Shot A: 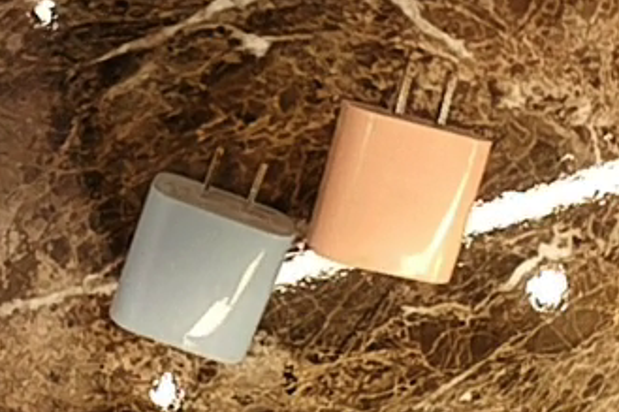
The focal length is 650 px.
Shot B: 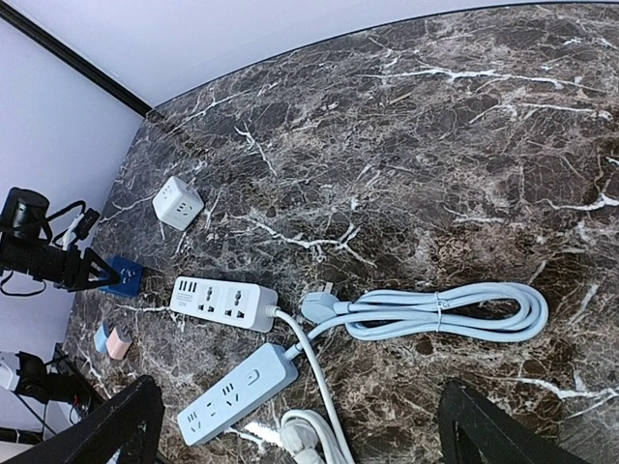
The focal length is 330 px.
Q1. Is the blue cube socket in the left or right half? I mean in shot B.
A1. Left.

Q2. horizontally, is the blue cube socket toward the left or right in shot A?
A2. Left.

